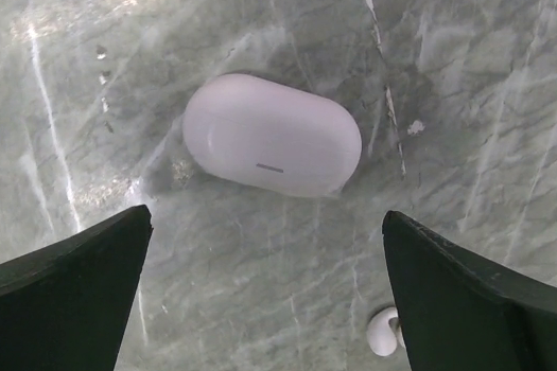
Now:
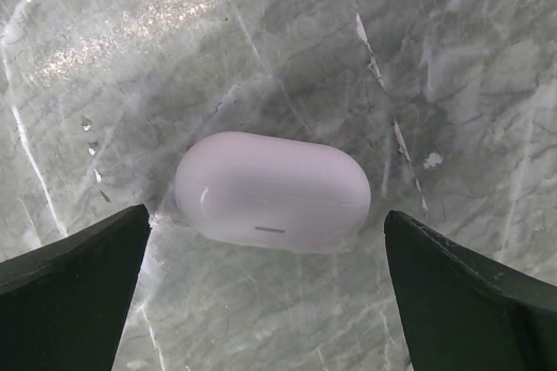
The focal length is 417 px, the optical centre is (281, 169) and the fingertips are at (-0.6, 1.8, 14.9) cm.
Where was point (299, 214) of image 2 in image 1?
[298, 156]
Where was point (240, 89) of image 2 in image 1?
[253, 38]
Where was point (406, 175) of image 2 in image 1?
[391, 138]
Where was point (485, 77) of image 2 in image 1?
[469, 57]
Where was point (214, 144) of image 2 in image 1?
[228, 82]
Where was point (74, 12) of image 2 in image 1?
out of view
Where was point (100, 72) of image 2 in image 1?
[122, 3]
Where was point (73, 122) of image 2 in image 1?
[88, 49]
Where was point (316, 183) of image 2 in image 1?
[317, 130]
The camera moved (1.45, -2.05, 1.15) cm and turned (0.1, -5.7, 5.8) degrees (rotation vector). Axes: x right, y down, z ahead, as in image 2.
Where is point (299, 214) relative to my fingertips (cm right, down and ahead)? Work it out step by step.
Match in image 1: (298, 156)
Lens distortion: small
Without the rotation = (298, 156) rotated by (-0.1, 5.7, -5.8) degrees = (338, 153)
Shift in y = 153 - 214 = -61 px
Pixels from centre = 153 - 169 = -16 px
Depth = (focal length * move down - pixels from centre * move ahead) / shift = (417 * (-2.05) - (-16) * 1.15) / (-61) = (-854.85 - (-18.4)) / (-61) = -836.45 / (-61) = 13.7 cm
Right of the camera = (x - centre x) * depth / focal length = (299 - 281) * 13.7 / 417 = 0.6 cm
Down from the camera = (y - centre y) * depth / focal length = (214 - 169) * 13.7 / 417 = 1.5 cm
From the fingertips = (right, down, depth) - fingertips = (0.6, 1.5, 13.7) - (-0.6, 1.8, 14.9) = (1.2, -0.3, -1.2) cm
Between the fingers? maybe
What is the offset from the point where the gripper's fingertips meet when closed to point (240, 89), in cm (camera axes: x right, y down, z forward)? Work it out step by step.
Match in image 1: (253, 38)
Lens distortion: small
Without the rotation = (253, 38) rotated by (-0.1, 5.7, -5.8) degrees = (281, 41)
Shift in y = 41 - 89 = -48 px
Pixels from centre = 41 - 169 = -128 px
Depth = (focal length * move down - pixels from centre * move ahead) / shift = (417 * (-2.05) - (-128) * 1.15) / (-48) = (-854.85 - (-147.2)) / (-48) = -707.65 / (-48) = 14.7 cm
Right of the camera = (x - centre x) * depth / focal length = (240 - 281) * 14.7 / 417 = -1.4 cm
Down from the camera = (y - centre y) * depth / focal length = (89 - 169) * 14.7 / 417 = -2.8 cm
From the fingertips = (right, down, depth) - fingertips = (-1.4, -2.8, 14.7) - (-0.6, 1.8, 14.9) = (-0.8, -4.6, -0.2) cm
Between the fingers? no
